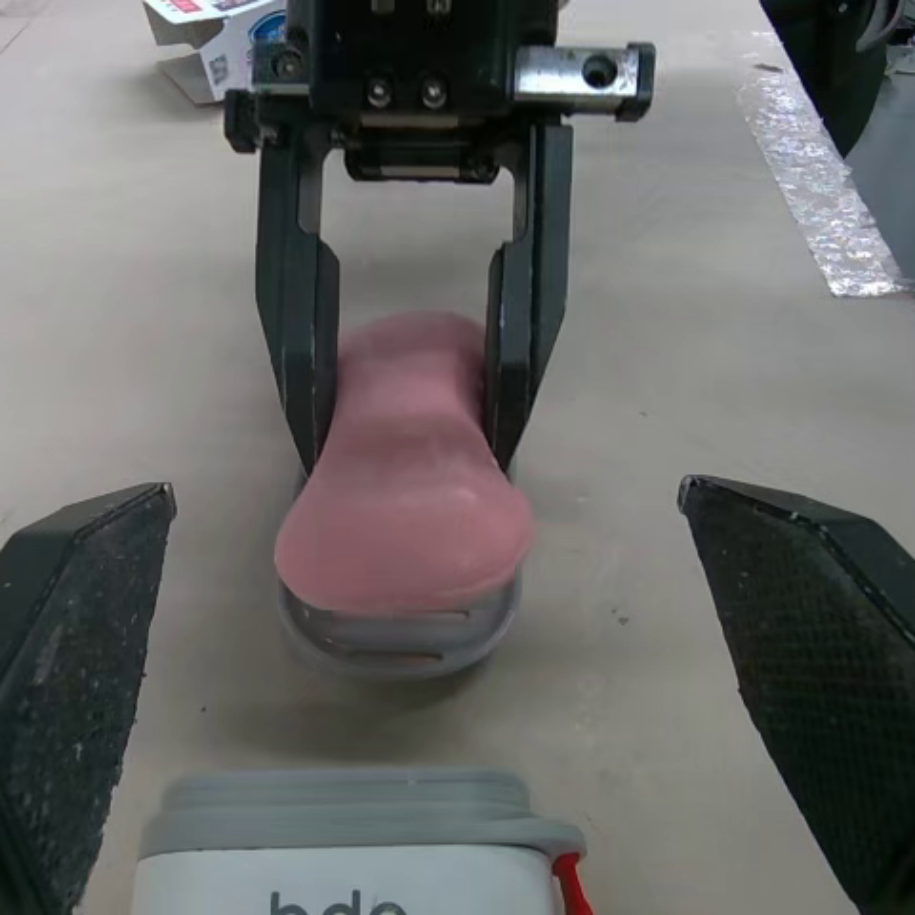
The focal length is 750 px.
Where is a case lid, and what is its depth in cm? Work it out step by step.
Position in the image: (355, 813)
Edges: (161, 812), (534, 814)
Size in pixels = √((534 − 161)² + (814 − 812)²) = 373 px
Actual size ≈ 5.8 cm
Depth = focal length × actual size / size in pixels = 750 × 5.8 / 373 = 11.7 cm
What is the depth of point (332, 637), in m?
0.150
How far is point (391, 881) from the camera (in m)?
0.104
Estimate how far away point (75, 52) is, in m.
0.387
